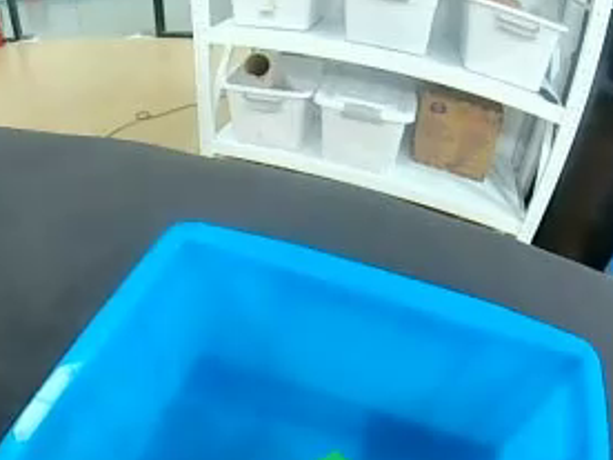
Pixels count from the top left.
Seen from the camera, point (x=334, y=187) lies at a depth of 13.2 in.
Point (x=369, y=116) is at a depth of 53.8 in.
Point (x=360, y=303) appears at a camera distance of 6.5 in.
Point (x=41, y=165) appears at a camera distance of 13.5 in.
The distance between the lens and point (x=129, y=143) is 14.6 in.
